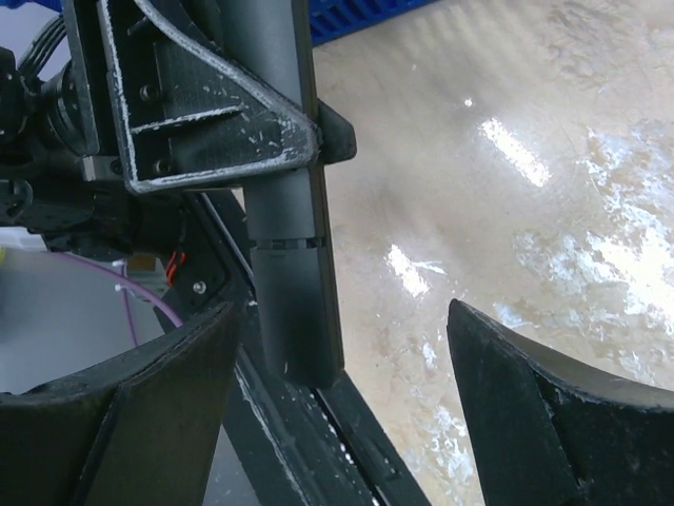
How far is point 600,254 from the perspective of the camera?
0.281 metres

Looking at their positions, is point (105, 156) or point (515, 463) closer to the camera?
point (515, 463)

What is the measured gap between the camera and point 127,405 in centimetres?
7.4

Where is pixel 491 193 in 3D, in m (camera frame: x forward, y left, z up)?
(0.319, -0.112, 0.051)

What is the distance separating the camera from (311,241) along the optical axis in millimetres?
154

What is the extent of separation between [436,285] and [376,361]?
3.28 inches

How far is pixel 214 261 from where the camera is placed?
1.432ft

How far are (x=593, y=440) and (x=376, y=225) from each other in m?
0.309

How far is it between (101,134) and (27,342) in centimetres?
61.4

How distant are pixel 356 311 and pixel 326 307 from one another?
214 millimetres

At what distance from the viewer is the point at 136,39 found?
161 mm

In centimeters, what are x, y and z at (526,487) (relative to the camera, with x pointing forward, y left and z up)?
(8.3, -3.7, -4.6)

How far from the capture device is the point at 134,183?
0.535 ft

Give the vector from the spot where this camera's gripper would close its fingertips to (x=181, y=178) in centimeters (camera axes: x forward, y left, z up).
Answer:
(0.6, 6.0, 4.8)

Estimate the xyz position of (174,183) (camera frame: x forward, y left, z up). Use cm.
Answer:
(15.7, 6.5, 2.9)

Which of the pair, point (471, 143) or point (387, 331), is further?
point (387, 331)

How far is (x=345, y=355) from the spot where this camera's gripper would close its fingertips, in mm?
229

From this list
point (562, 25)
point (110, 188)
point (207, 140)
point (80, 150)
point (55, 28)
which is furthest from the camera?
point (110, 188)

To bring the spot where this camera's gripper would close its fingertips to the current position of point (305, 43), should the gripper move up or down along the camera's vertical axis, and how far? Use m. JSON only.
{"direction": "up", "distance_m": 0.092}

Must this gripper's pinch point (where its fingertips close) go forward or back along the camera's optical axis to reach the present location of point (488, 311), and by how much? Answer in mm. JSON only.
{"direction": "forward", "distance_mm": 164}

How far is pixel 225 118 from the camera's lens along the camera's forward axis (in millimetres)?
151

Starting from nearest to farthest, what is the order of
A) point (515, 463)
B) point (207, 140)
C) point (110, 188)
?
point (515, 463), point (207, 140), point (110, 188)

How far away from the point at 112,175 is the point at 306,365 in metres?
0.109

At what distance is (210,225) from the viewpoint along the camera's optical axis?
45.1cm

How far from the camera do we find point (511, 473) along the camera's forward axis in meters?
0.090

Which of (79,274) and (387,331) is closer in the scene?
(387,331)

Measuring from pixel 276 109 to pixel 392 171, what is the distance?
0.765ft
